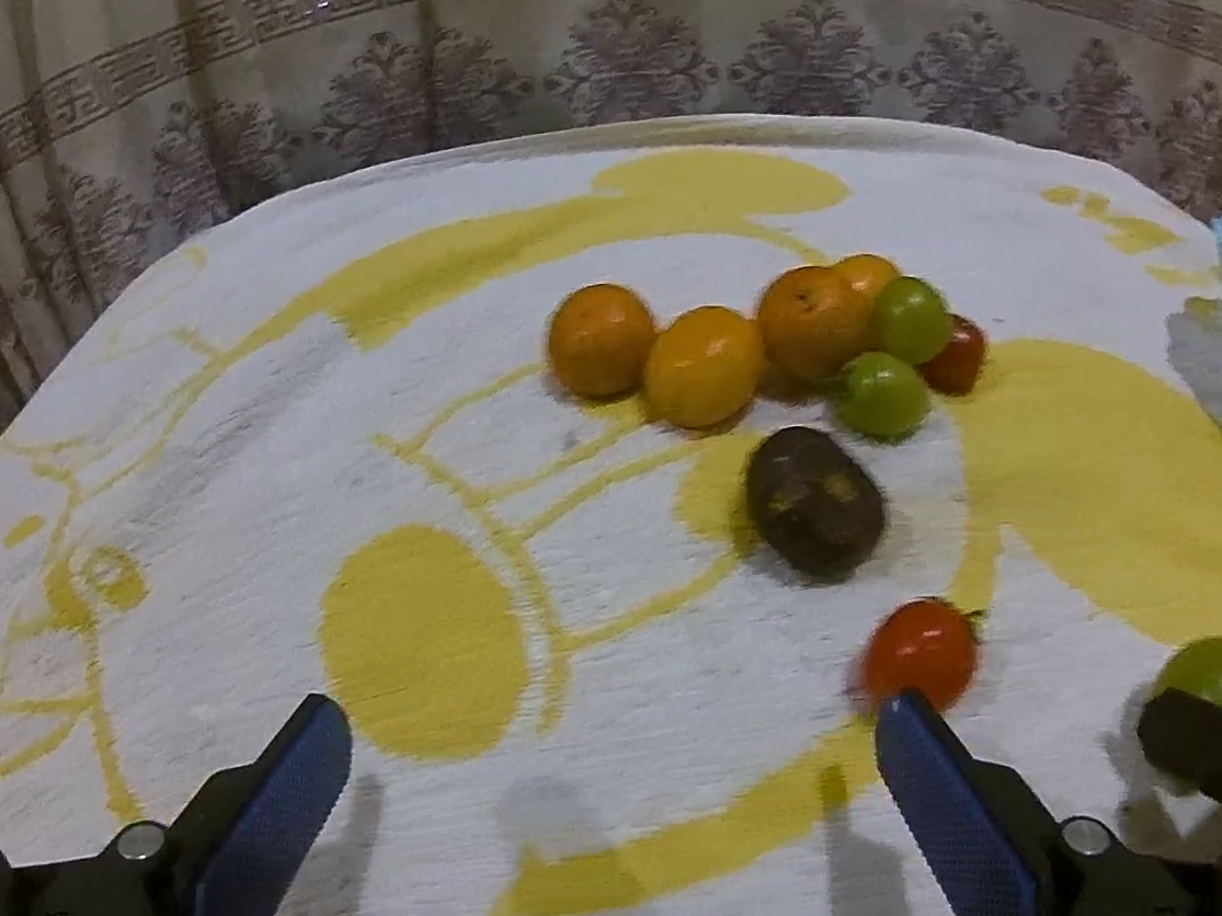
Assuming they are the same real size, which would fill less of this camera's frame, the orange near (707, 359) or the red tomato near (926, 647)? Answer: the orange
If I want a cropped picture showing the red tomato near (926, 647) without the orange near (707, 359), should I cut from the left or right side? Answer: left
To touch the red tomato near (926, 647), would the camera have to travel farther than the orange near (707, 359) is from it? Answer: no
To crop the orange near (707, 359) out of this picture while leaving the red tomato near (926, 647) in, which edge, left or right, should the crop come from? Answer: left
